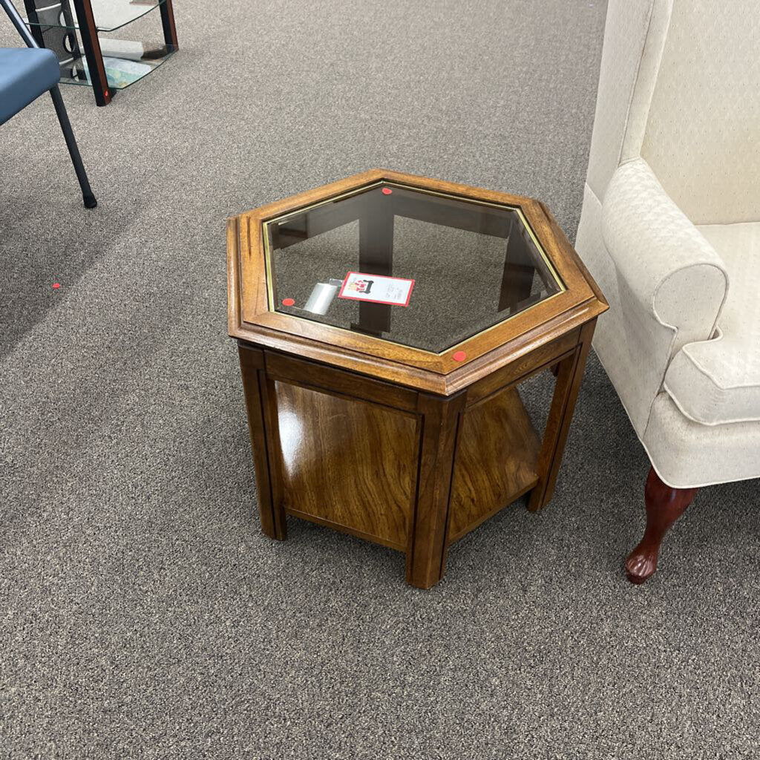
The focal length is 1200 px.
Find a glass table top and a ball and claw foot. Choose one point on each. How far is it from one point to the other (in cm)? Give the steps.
Glass table top: pixel (405, 265), depth ~ 200.9 cm
Ball and claw foot: pixel (656, 525), depth ~ 207.7 cm
Gap across the image ~ 62.3 cm
Depth gap = 207.7 - 200.9 = 6.8 cm
Straight-line distance = sqrt(gap across the image**2 + depth gap**2) = sqrt(62.3**2 + 6.8**2) = 62.7 cm
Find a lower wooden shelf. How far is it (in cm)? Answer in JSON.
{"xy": [384, 457], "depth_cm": 224.1}
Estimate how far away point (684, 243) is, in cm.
191.9
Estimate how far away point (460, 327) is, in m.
1.873
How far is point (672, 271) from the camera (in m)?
1.892
